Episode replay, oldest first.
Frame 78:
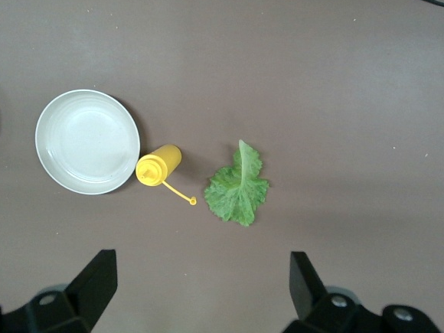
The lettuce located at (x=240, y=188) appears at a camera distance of twenty-two inches.
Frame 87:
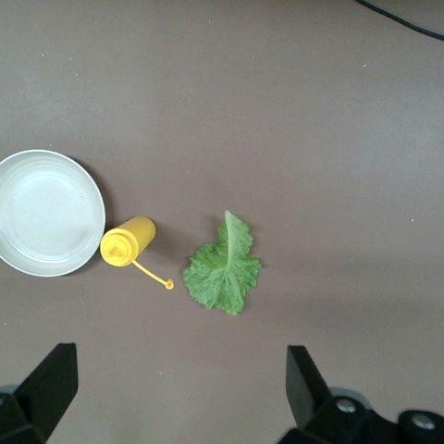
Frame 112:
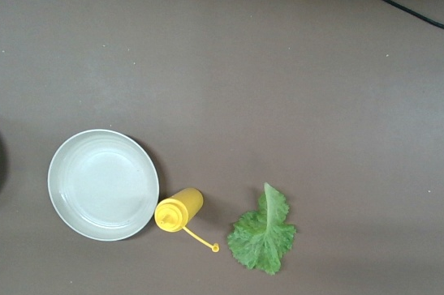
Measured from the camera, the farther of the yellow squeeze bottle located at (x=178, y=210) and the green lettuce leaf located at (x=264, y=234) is the green lettuce leaf.
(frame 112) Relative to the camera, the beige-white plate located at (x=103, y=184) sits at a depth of twenty-two inches.
